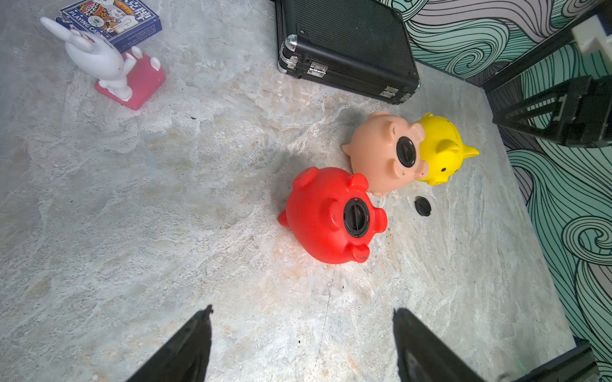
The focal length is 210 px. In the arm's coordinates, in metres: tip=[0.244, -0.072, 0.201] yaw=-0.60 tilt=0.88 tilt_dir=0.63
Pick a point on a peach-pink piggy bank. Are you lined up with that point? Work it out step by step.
Peach-pink piggy bank: pixel (383, 153)
Where the gripper would land if it went straight down: (241, 291)
Offset right in the image ≈ 0.168 m
Offset up in the image ≈ 0.171 m
Image right, in the arm's axes = (cos(yaw), sin(yaw)) = (cos(-0.60), sin(-0.60)) = (0.825, -0.565)
Image up, in the arm's axes = (-sin(yaw), cos(yaw)) = (0.565, 0.825)
Move = offset right × image right + offset up × image up = 0.168 × (0.825, -0.565) + 0.171 × (0.565, 0.825) = (0.235, 0.046) m
Target = tip + move = (0.244, -0.072) + (0.235, 0.046) = (0.479, -0.026) m
Length of the move = √(0.235² + 0.046²) = 0.239 m
Lined up (within 0.02 m)? 0.239 ≥ 0.02, so no
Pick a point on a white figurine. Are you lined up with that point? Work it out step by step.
White figurine: pixel (94, 54)
Where the gripper would land if it went straight down: (241, 291)
Offset right in the image ≈ -0.167 m
Offset up in the image ≈ 0.203 m
Image right, in the arm's axes = (cos(yaw), sin(yaw)) = (cos(-0.60), sin(-0.60)) = (0.825, -0.565)
Image up, in the arm's axes = (-sin(yaw), cos(yaw)) = (0.565, 0.825)
Move = offset right × image right + offset up × image up = -0.167 × (0.825, -0.565) + 0.203 × (0.565, 0.825) = (-0.023, 0.262) m
Target = tip + move = (0.244, -0.072) + (-0.023, 0.262) = (0.221, 0.190) m
Length of the move = √((-0.023)² + 0.262²) = 0.263 m
Lined up (within 0.02 m)? 0.263 ≥ 0.02, so no
